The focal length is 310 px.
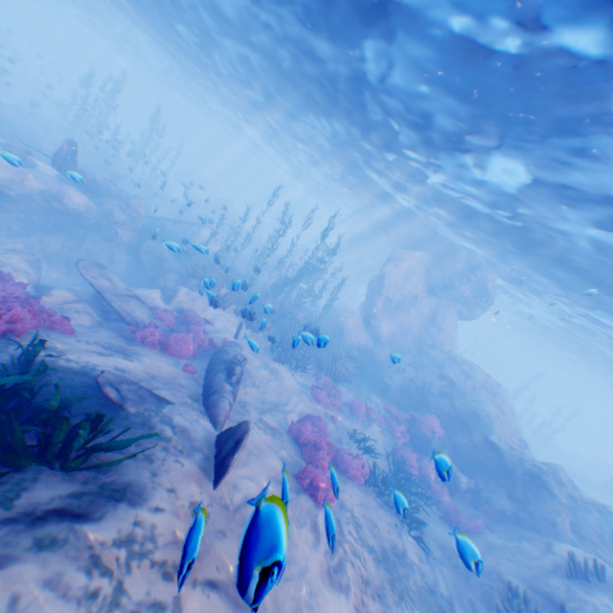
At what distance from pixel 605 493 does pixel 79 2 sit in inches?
2697

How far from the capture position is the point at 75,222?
738 inches

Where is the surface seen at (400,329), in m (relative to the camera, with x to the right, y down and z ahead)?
(7.84, 1.87, 25.47)

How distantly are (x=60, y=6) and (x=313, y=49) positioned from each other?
175 feet

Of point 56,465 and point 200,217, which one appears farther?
point 200,217

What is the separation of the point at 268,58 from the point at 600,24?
1497cm

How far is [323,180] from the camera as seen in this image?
36719 mm

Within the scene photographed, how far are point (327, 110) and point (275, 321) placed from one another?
41.4 feet

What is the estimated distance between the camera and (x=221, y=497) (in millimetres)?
4973

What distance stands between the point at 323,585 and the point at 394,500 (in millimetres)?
2054

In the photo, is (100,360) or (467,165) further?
(467,165)

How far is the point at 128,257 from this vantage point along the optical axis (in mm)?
19906

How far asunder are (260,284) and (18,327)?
19.4 meters

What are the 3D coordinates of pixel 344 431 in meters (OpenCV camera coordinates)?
(1.76, 5.80, 14.23)

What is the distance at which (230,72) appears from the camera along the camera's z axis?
22.1 m

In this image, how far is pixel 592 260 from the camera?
14.0 meters

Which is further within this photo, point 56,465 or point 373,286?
point 373,286

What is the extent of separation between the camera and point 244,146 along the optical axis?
52.6 metres

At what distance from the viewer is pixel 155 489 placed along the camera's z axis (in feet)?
13.2

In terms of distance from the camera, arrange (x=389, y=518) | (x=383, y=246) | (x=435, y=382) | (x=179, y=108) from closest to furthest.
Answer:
(x=389, y=518) < (x=435, y=382) < (x=383, y=246) < (x=179, y=108)

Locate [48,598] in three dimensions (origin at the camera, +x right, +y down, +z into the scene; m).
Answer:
(-1.87, 2.11, 2.22)

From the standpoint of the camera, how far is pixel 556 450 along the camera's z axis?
128ft

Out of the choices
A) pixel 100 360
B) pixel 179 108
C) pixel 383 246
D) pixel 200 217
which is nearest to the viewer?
pixel 100 360
